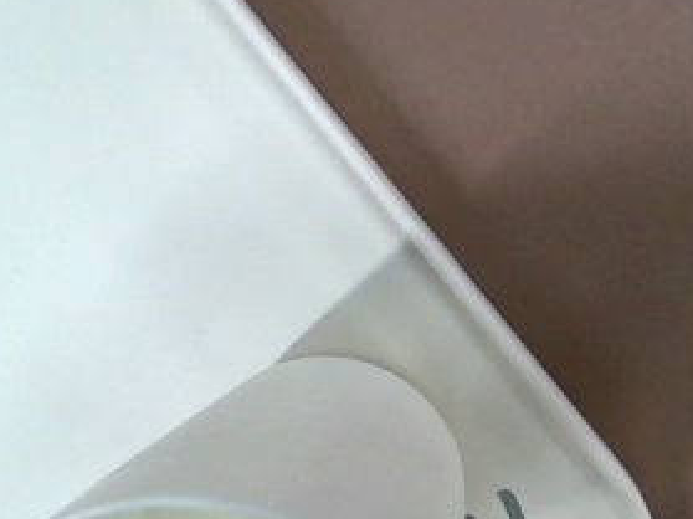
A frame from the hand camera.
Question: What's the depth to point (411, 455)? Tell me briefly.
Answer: In this image, the depth of point (411, 455) is roughly 17.6 cm.

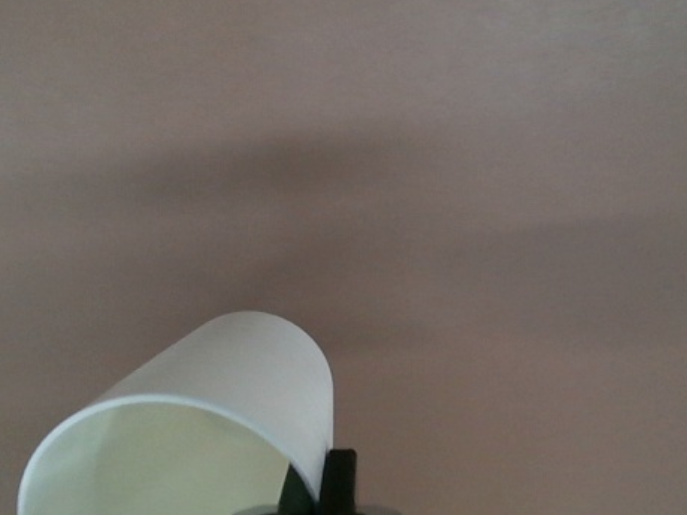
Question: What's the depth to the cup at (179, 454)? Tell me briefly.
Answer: In this image, the depth of the cup at (179, 454) is roughly 20.5 cm.

